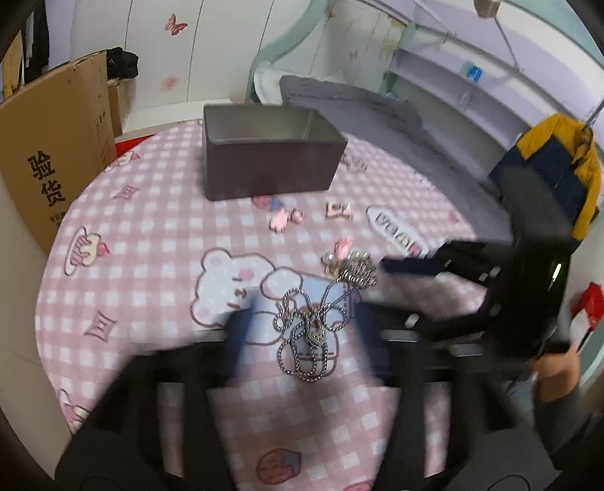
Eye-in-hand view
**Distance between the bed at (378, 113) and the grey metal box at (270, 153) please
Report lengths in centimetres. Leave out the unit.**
130.6

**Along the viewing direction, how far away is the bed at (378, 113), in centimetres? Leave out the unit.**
123.0

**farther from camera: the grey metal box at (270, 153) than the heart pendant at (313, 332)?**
Yes.

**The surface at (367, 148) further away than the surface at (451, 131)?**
No.

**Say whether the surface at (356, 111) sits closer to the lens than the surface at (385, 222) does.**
No.

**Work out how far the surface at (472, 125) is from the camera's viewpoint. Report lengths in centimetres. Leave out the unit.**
114.4

